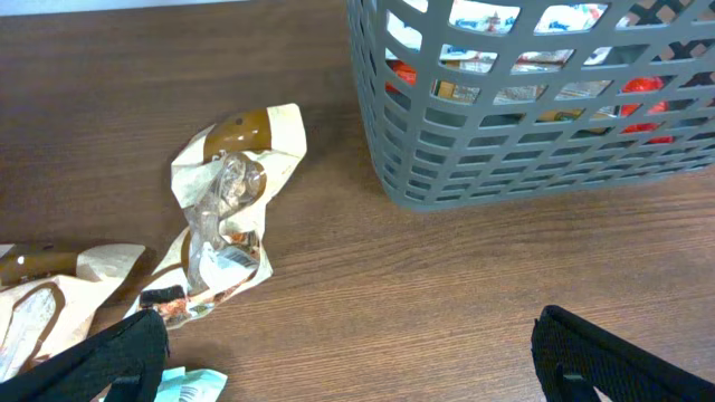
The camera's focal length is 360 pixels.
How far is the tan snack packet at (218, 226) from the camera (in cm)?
32.4
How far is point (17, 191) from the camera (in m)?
0.359
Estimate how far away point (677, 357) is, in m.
0.307
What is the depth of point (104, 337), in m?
0.074
